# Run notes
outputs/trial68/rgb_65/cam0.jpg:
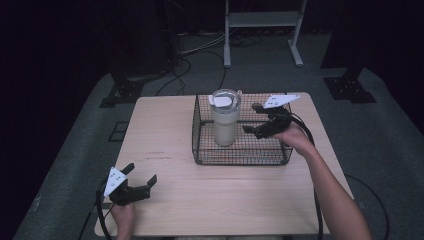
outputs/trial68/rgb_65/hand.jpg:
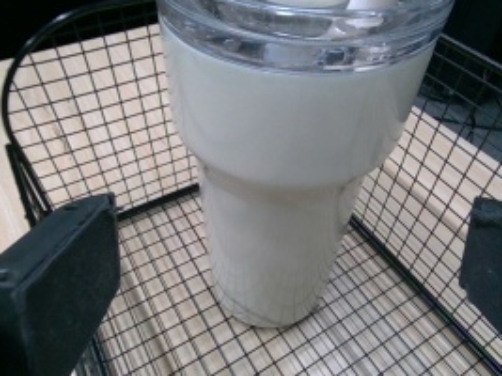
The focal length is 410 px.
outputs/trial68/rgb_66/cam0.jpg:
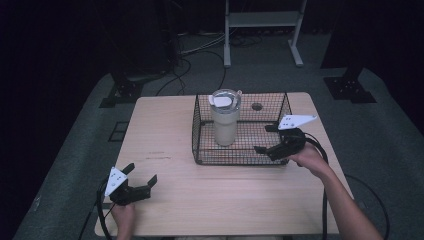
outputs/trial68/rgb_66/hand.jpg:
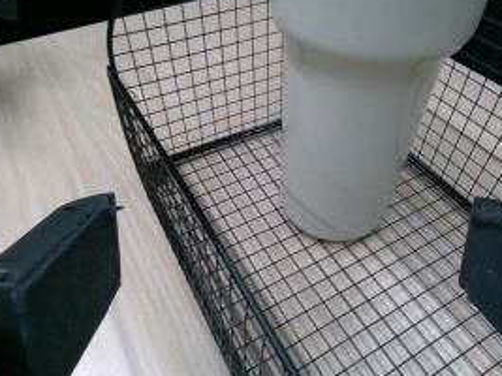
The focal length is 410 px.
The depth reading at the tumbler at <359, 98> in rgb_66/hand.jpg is 19.0 centimetres.
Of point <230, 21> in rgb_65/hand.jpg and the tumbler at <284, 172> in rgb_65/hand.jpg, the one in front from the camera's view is point <230, 21> in rgb_65/hand.jpg.
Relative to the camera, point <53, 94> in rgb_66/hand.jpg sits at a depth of 41.4 centimetres.
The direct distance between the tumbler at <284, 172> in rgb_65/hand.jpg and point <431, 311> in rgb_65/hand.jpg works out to 19.6 centimetres.
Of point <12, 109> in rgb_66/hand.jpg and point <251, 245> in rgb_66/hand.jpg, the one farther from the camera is point <12, 109> in rgb_66/hand.jpg.
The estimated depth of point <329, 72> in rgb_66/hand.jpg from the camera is 18.5 centimetres.
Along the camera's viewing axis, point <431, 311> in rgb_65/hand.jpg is 27.5 centimetres out.
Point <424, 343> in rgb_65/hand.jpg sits 26.0 centimetres from the camera.
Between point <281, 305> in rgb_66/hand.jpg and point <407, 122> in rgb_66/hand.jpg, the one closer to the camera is point <407, 122> in rgb_66/hand.jpg.
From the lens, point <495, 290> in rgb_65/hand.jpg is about 8.2 centimetres away.
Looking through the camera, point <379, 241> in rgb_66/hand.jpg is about 28.5 centimetres away.
